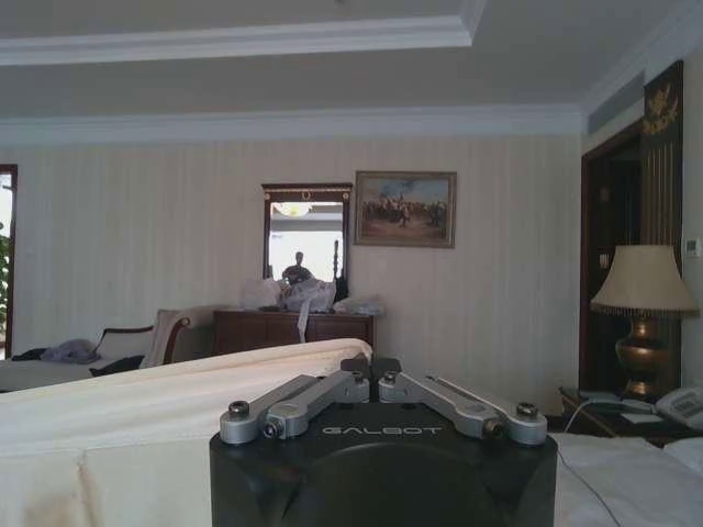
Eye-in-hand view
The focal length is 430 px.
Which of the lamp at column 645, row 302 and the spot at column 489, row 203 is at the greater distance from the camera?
spot at column 489, row 203
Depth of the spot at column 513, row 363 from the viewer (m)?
3.40
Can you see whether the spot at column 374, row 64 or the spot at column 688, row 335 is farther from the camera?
spot at column 374, row 64
